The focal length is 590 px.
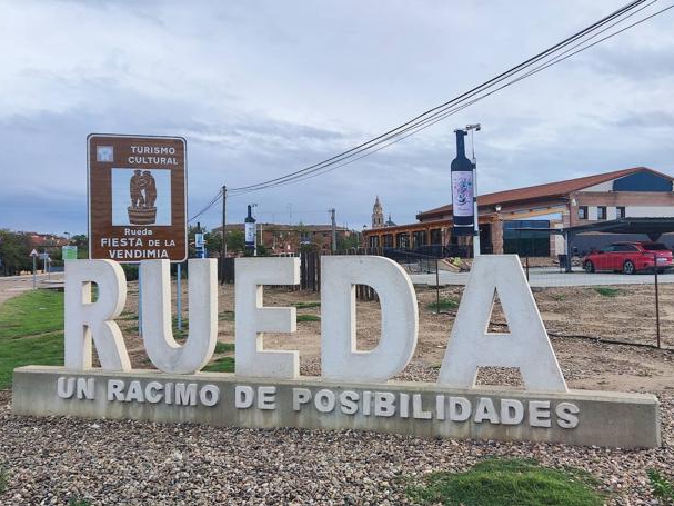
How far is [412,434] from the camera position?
5.58 metres

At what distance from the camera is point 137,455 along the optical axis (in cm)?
520

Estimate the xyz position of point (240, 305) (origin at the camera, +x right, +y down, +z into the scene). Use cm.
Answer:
(-101, 55, 619)

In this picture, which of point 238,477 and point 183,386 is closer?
point 238,477

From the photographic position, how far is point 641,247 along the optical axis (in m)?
27.5

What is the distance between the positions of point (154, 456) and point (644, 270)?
27.1 meters

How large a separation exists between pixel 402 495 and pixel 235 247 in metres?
69.4

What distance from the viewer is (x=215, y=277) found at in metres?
6.50

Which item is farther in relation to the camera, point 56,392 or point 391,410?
point 56,392

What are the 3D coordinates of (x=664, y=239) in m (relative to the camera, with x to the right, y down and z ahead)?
(25.97, -1.05, 46.90)

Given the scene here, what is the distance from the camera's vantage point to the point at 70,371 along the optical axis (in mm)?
6691

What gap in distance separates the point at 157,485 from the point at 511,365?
3.20 metres

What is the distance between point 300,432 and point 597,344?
7062 mm

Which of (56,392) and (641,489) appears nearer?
(641,489)

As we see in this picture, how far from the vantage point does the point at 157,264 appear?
6.56 meters

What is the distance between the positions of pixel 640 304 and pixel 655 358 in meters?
7.76

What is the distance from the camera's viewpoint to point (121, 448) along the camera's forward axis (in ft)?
17.9

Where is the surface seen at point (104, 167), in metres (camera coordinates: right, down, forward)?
(-4.32, -1.59, 11.06)

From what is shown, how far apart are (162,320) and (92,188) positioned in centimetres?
558

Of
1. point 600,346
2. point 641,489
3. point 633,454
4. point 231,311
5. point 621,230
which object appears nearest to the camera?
point 641,489

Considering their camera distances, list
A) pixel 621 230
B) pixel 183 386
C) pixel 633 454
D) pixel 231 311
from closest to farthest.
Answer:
pixel 633 454, pixel 183 386, pixel 231 311, pixel 621 230

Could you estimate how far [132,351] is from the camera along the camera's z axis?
11546mm

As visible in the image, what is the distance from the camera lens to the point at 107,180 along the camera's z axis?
11102 mm
